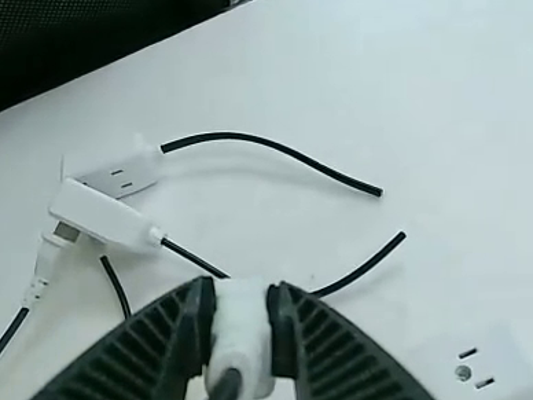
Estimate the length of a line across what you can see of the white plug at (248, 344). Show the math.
Real size ≈ 1.2 cm
Endpoints: (212, 346), (271, 344)
Apparent size = √((271 - 212)² + (346 - 344)²) = 59 px
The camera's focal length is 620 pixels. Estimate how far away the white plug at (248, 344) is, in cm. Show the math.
Distance = focal length × real size / apparent size = 620 × 1.2 / 59 = 12.6 cm
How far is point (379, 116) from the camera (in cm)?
33.2
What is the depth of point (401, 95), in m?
0.335
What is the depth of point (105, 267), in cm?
32.2
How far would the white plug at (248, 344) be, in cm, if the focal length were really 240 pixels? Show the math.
Distance = focal length × real size / apparent size = 240 × 1.2 / 59 = 4.9 cm
